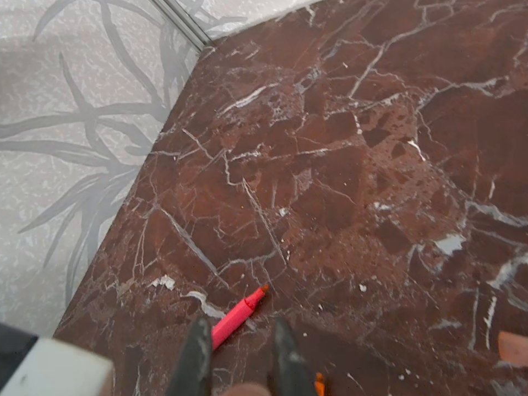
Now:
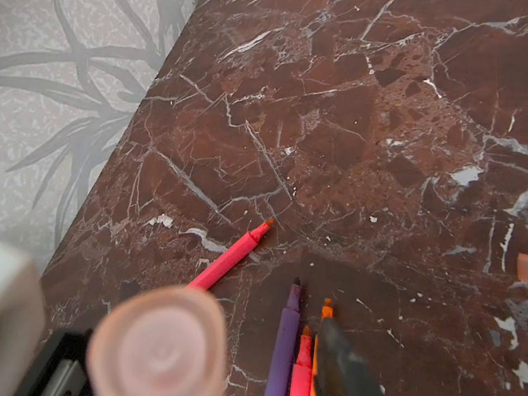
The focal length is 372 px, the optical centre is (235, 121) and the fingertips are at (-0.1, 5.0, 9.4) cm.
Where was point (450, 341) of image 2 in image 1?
out of view
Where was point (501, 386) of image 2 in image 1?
out of view
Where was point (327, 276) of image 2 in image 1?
[320, 347]
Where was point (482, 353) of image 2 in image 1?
out of view
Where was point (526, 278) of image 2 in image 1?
[509, 358]
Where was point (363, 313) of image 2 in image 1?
[354, 390]
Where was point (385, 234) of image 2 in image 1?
[374, 304]
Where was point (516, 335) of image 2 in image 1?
out of view
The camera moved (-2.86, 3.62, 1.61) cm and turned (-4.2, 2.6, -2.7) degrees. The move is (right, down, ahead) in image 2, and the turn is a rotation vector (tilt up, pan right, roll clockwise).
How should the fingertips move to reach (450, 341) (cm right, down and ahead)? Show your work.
Same point in image 1: out of view, so can't triangulate
Depth by eye ≈ 24.1 cm
Right of the camera ≈ 14.0 cm
Down from the camera ≈ 13.3 cm
From the fingertips = (right, down, depth) - fingertips = (14.0, 13.3, 24.1) - (-0.1, 5.0, 9.4) = (14.1, 8.3, 14.7) cm
Would closing now pinch that exact spot? no
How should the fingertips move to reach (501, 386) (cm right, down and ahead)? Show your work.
Same point in image 1: out of view, so can't triangulate
Depth by eye ≈ 21.6 cm
Right of the camera ≈ 15.6 cm
Down from the camera ≈ 14.4 cm
From the fingertips = (right, down, depth) - fingertips = (15.6, 14.4, 21.6) - (-0.1, 5.0, 9.4) = (15.7, 9.4, 12.2) cm
Would closing now pinch that exact spot? no
